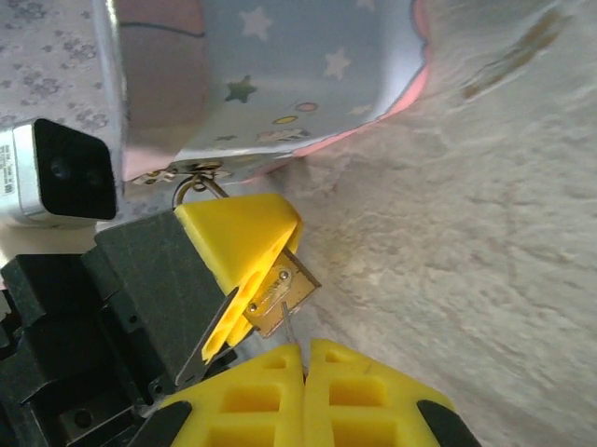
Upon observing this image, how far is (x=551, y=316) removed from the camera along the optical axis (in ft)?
0.250

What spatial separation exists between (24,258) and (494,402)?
151mm

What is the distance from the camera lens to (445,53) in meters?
0.089

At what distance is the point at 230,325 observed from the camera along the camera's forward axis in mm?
138

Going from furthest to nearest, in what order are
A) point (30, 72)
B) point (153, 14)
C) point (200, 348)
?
point (30, 72)
point (200, 348)
point (153, 14)

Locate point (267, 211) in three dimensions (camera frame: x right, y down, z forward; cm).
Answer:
(-1.2, -0.4, 13.5)

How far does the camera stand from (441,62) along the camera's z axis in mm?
91

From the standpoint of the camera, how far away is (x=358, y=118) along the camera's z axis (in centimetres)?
10.3

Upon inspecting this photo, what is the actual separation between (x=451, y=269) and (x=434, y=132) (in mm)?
37

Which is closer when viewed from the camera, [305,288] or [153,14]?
[153,14]

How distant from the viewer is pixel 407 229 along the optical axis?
0.366 ft

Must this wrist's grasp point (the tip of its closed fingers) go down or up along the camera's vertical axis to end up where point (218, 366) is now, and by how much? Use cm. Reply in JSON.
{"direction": "down", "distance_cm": 3.2}

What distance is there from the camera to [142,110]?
68 mm

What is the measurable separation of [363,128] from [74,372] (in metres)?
0.124

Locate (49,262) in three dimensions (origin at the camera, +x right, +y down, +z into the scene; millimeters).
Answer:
(-90, 14, 131)

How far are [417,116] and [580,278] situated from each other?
55 mm

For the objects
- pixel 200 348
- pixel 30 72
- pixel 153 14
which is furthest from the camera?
pixel 30 72

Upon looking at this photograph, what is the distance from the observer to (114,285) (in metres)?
0.134

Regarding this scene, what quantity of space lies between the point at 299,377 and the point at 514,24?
84 mm

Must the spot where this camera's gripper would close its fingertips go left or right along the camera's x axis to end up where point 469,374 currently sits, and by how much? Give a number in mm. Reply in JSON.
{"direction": "right", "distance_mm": 45}

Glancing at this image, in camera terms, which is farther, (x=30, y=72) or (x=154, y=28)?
(x=30, y=72)

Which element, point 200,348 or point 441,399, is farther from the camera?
point 200,348

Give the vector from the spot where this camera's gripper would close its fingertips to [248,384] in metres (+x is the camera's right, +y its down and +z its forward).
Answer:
(-0.011, -0.004, -0.022)

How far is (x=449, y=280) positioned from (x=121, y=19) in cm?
9.5

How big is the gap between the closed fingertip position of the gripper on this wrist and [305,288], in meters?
0.044

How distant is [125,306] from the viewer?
5.19 inches

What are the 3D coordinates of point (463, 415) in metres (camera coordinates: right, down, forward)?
(0.047, 0.055, 0.103)
